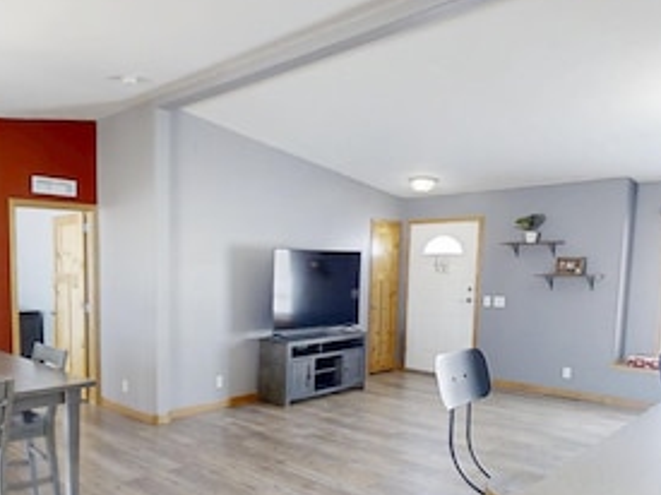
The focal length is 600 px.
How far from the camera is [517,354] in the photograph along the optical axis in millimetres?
7209

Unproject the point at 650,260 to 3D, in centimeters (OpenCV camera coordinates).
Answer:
(302, 19, 684)

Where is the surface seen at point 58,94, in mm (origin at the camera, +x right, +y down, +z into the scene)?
(-1962, -1100, 4172)

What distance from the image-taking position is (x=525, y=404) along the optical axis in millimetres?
6445

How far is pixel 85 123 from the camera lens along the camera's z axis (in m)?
5.20

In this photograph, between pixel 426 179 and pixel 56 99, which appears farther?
pixel 426 179

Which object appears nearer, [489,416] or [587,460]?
[587,460]

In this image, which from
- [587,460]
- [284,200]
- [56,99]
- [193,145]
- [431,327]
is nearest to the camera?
[587,460]

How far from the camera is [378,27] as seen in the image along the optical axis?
3.55 meters

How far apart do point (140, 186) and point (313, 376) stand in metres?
2.55

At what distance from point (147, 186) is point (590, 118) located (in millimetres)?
3393

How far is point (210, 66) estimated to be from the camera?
412cm

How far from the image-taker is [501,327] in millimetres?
7346

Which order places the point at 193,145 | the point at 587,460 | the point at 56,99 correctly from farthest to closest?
the point at 193,145 > the point at 56,99 > the point at 587,460

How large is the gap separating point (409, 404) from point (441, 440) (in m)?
1.22

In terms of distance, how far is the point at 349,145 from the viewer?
19.8ft

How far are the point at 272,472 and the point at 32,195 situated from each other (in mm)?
2974

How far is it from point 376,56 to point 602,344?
4170 mm

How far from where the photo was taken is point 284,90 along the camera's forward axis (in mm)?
4731

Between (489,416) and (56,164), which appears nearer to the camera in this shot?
(56,164)

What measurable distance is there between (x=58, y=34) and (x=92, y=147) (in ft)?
7.45

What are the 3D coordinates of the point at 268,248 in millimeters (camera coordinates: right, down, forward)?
(-661, 24, 6006)

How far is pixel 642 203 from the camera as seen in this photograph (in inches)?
275
